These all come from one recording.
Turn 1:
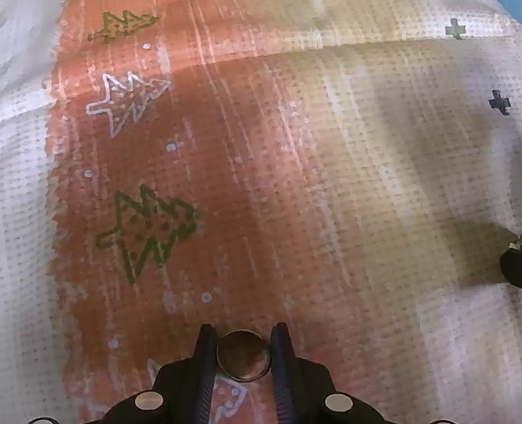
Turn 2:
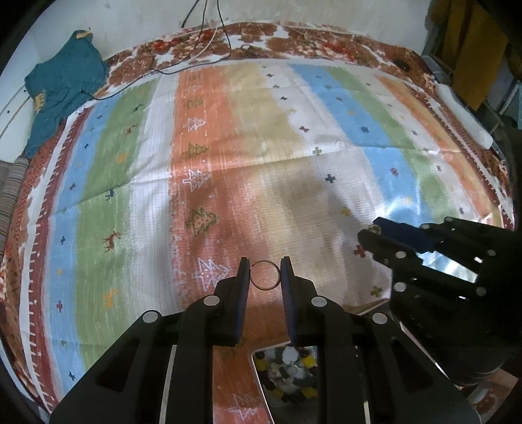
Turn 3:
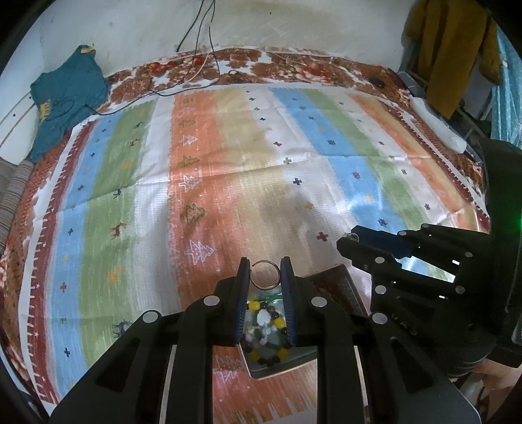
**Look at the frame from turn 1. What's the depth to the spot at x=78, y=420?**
10.2 centimeters

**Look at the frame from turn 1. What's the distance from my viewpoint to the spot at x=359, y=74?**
15.8 centimeters

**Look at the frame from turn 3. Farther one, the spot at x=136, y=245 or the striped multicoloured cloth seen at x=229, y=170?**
the striped multicoloured cloth seen at x=229, y=170

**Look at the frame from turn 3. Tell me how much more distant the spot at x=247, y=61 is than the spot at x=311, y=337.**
61.0 centimeters

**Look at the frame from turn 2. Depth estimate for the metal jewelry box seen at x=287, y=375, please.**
16.0 centimeters

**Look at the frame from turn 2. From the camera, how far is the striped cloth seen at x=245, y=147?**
30.3 centimeters

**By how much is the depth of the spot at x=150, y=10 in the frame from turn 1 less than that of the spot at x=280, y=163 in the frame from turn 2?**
11.8 centimeters

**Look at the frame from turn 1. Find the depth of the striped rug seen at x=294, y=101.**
15.1 centimeters

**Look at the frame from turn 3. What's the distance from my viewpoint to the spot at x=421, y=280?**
8.5 centimeters

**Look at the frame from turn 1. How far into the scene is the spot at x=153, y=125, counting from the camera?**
14.6 centimeters

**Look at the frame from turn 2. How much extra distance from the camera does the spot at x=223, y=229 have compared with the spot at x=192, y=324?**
18.1 centimeters

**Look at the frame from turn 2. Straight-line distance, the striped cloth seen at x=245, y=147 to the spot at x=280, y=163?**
6.3 centimeters

